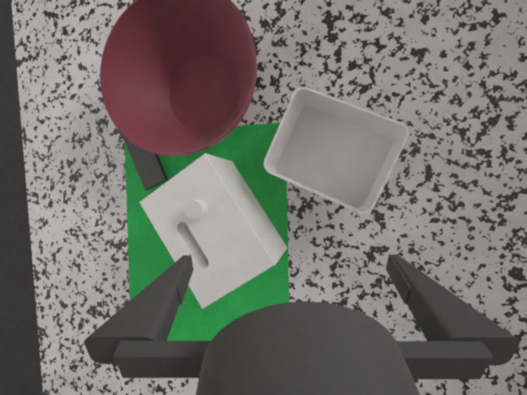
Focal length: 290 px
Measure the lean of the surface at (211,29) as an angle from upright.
32 degrees.
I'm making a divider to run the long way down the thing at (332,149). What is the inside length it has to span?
10.6 centimeters.
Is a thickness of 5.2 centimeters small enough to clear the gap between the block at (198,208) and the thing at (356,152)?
Nope.
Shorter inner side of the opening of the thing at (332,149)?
8.3 centimeters.
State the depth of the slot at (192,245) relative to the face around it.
1.4 centimeters.
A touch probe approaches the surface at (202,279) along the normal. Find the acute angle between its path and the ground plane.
90 degrees.
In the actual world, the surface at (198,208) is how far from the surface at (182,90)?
17.7 centimeters.
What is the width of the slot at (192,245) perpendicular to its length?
1.1 centimeters.
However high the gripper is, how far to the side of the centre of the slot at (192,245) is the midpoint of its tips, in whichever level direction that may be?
10.9 centimeters.
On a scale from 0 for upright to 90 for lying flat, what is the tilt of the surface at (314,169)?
90 degrees.
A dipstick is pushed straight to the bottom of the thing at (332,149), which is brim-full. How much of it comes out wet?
5.6 centimeters.
